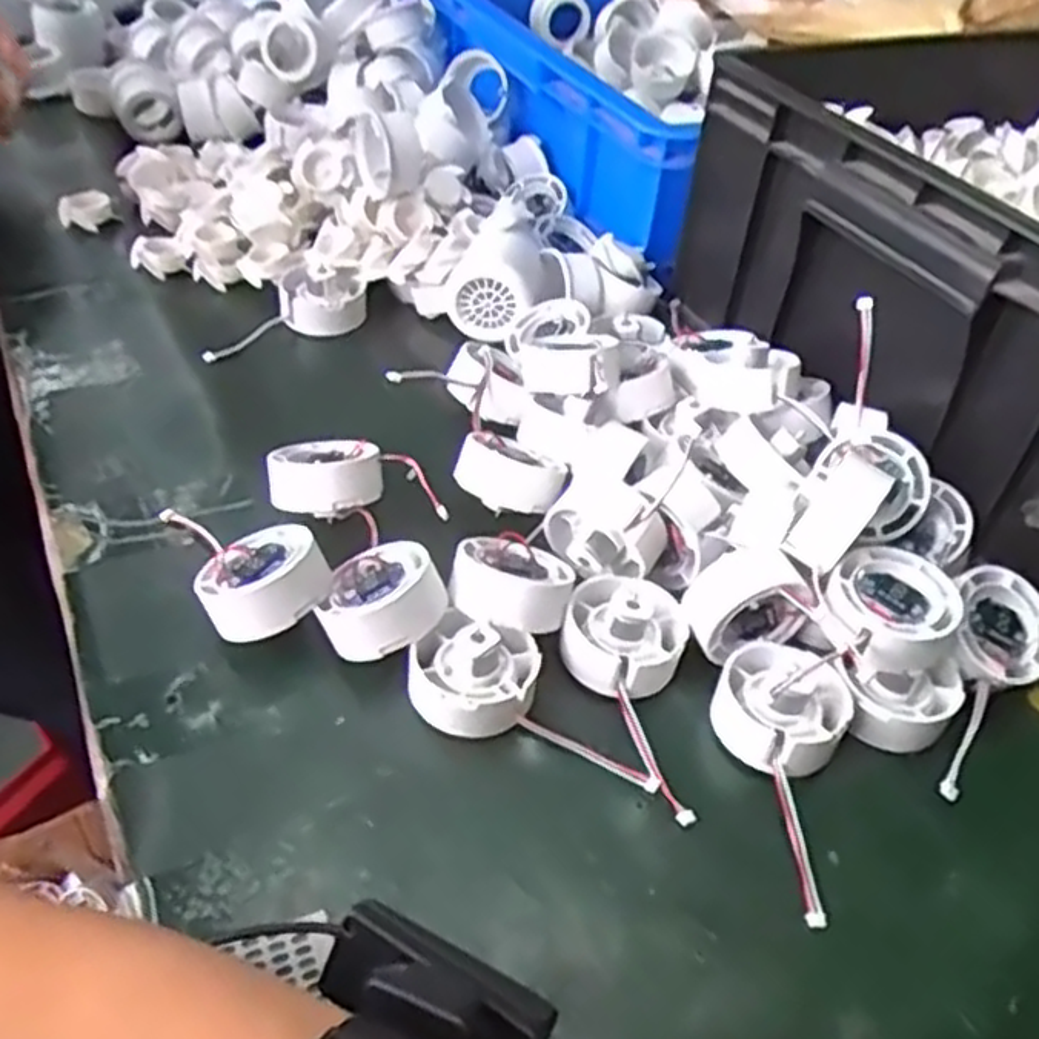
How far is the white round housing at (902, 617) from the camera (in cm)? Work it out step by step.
Edges: (828, 608), (964, 609)
Physical size ≈ 5.9 cm
Size in the image = sqrt((964 - 828)^2 + (609 - 608)^2) = 136 px
Focal length ≈ 960 px
Distance = focal length * physical size / size in the image = 960 * 5.9 / 136 = 41.6 cm
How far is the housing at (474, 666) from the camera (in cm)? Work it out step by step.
Edges: (406, 673), (539, 672)
Physical size ≈ 5.7 cm
Size in the image = sqrt((539 - 406)^2 + (673 - 672)^2) = 133 px
Distance = focal length * physical size / size in the image = 960 * 5.7 / 133 = 41.1 cm
